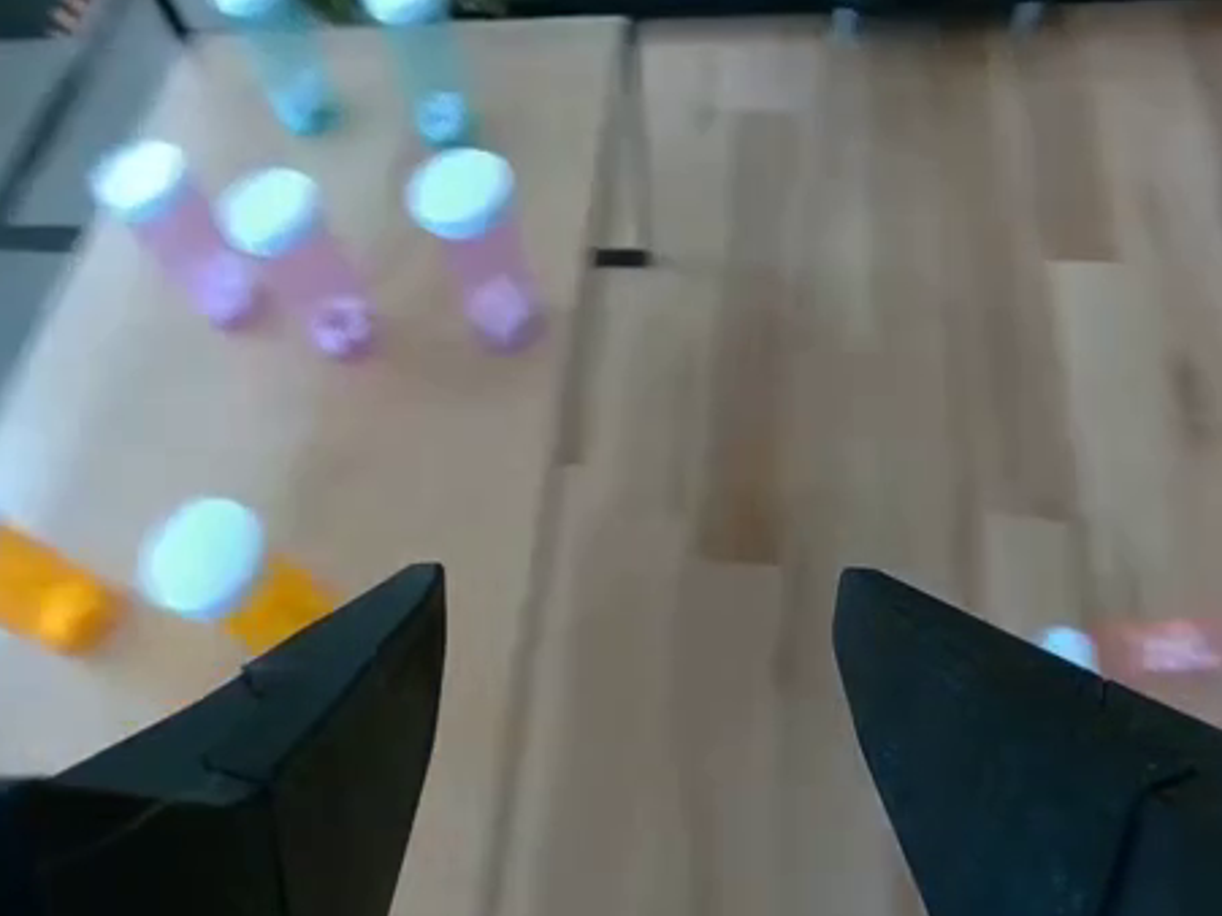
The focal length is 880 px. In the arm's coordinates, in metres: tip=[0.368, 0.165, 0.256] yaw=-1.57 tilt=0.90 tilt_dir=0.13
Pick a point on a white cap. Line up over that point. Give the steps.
White cap: at (459, 182)
Spot straight below the gripper: (723, 859)
Gap right in the picture ≈ -0.054 m
Gap up in the picture ≈ 0.155 m
Picture right, in the arm's axes = (cos(yaw), sin(yaw)) = (cos(-1.57), sin(-1.57)) = (0.001, -1.000)
Picture up, in the arm's axes = (-sin(yaw), cos(yaw)) = (1.000, 0.001)
Move = gap right * picture right + gap up * picture up = -0.054 * (0.001, -1.000) + 0.155 * (1.000, 0.001) = (0.155, 0.054) m
Target = tip + move = (0.368, 0.165) + (0.155, 0.054) = (0.523, 0.219) m
Length of the move = sqrt(0.155^2 + 0.054^2) = 0.164 m
Lined up before moving (within 0.02 m)? 0.164 >= 0.02, so no
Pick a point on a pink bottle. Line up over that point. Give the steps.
Pink bottle: at (147, 191)
Spot straight below the gripper: (723, 859)
Gap right in the picture ≈ -0.147 m
Gap up in the picture ≈ 0.160 m
Picture right, in the arm's axes = (cos(yaw), sin(yaw)) = (cos(-1.57), sin(-1.57)) = (0.001, -1.000)
Picture up, in the arm's axes = (-sin(yaw), cos(yaw)) = (1.000, 0.001)
Move = gap right * picture right + gap up * picture up = -0.147 * (0.001, -1.000) + 0.160 * (1.000, 0.001) = (0.160, 0.147) m
Target = tip + move = (0.368, 0.165) + (0.160, 0.147) = (0.528, 0.312) m
Length of the move = sqrt(0.160^2 + 0.147^2) = 0.217 m
Lined up before moving (within 0.02 m)? 0.217 >= 0.02, so no
